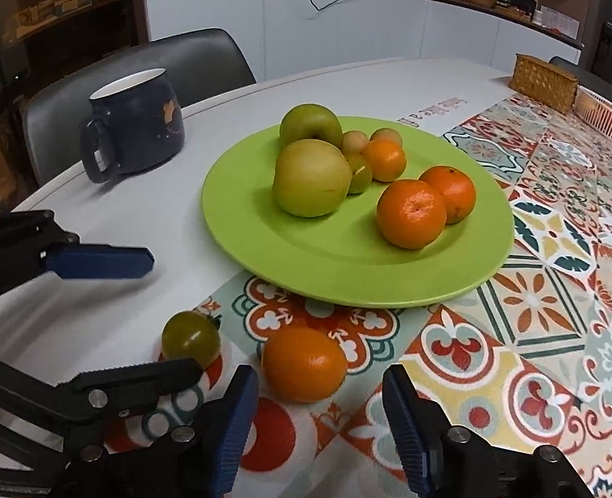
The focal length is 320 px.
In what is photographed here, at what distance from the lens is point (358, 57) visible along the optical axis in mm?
1276

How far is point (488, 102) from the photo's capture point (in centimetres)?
46.2

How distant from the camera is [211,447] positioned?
0.226ft

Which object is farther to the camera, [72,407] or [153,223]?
[153,223]

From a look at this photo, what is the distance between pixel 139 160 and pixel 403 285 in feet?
0.826

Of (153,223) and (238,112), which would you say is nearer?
(153,223)

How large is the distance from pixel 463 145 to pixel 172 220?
297 millimetres

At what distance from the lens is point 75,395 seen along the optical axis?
0.079 metres

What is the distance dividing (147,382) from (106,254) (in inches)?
2.87

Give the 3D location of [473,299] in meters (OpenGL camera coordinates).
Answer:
(0.097, -0.027, -0.169)

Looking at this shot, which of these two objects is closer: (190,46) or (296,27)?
(190,46)

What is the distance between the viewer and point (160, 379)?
0.353ft

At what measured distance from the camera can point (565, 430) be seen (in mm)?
106

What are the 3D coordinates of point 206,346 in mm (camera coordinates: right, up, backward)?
(-43, -41, -130)

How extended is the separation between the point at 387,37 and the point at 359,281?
1.634 meters

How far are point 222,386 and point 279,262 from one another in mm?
68

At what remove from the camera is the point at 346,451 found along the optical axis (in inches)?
4.50

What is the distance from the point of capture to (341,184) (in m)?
0.186

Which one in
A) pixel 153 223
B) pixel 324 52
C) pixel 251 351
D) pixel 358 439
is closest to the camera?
pixel 358 439

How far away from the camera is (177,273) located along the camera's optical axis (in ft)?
0.613

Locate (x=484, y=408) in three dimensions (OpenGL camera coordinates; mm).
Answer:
(84, -73, -122)

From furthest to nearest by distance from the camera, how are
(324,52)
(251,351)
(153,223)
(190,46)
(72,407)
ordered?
(324,52)
(190,46)
(153,223)
(251,351)
(72,407)

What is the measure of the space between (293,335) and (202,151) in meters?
0.239
